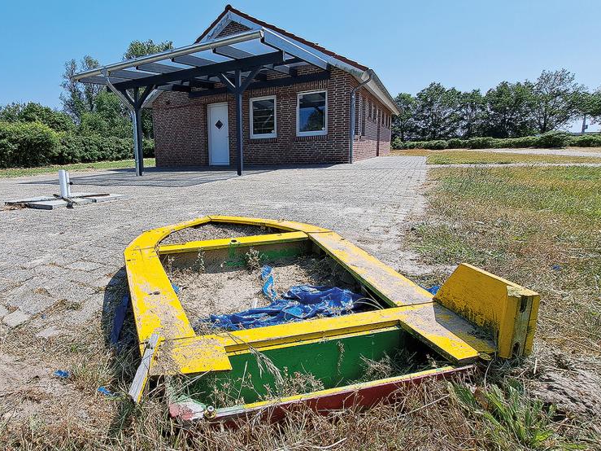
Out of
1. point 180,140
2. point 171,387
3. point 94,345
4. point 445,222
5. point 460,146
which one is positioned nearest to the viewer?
point 171,387

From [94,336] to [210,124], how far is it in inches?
542

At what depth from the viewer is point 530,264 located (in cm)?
247

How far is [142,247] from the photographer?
2181 mm

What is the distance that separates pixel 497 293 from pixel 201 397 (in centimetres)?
94

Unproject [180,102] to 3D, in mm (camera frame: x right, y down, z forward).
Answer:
(-4653, -4749, 14750)

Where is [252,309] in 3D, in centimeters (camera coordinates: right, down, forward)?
(-22, 39, 178)

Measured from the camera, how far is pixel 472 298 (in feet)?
4.53

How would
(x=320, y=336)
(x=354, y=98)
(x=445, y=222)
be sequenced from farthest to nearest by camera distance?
(x=354, y=98) → (x=445, y=222) → (x=320, y=336)

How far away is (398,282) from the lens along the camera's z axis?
177cm

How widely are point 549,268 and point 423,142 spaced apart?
39.0 metres

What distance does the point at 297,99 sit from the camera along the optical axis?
12639mm

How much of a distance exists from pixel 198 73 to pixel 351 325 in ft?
32.8

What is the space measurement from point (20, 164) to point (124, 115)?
27897 millimetres

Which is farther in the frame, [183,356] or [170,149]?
[170,149]

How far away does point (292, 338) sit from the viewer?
1.24 meters

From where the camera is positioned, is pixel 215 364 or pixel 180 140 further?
pixel 180 140

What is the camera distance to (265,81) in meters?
12.6

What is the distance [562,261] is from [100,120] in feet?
123

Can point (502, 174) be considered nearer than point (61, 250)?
No

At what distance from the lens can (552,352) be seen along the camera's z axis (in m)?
1.39

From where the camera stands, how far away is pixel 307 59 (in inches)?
394

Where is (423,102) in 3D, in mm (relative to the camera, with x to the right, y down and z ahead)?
(15293, -15457, 50970)
